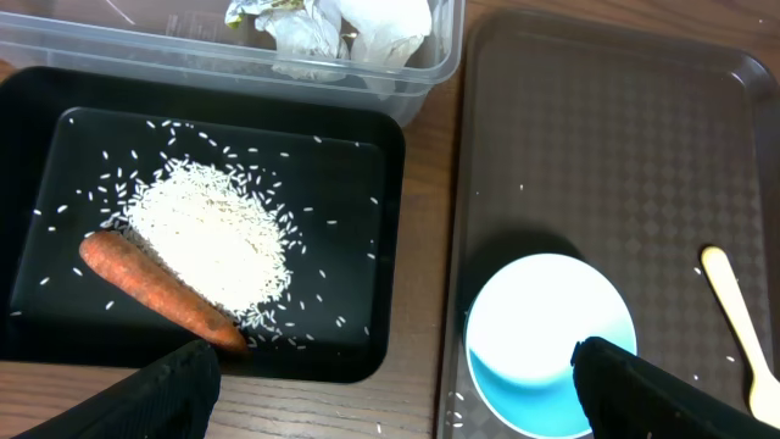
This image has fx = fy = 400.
Query: Please tell me the depth of the black tray at <341, 281> as seen from the camera. Report lengths in mm.
Result: 299 mm
Query: Does the black tray at <341, 281> lie left or right of the jaws?
Result: left
